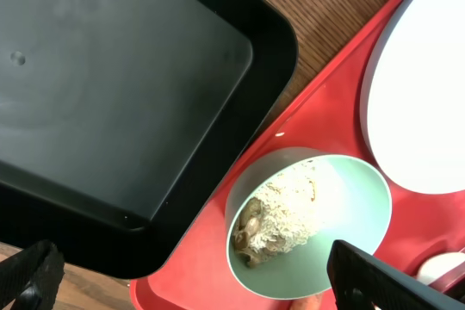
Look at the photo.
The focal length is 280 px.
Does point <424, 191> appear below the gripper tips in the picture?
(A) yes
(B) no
(B) no
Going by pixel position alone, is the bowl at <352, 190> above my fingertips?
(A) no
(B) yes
(B) yes
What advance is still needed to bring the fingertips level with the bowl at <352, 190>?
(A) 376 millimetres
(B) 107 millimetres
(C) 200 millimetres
(B) 107 millimetres
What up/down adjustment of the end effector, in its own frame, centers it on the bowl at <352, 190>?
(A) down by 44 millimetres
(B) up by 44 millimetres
(A) down by 44 millimetres
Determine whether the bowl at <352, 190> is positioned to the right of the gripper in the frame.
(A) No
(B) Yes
(B) Yes
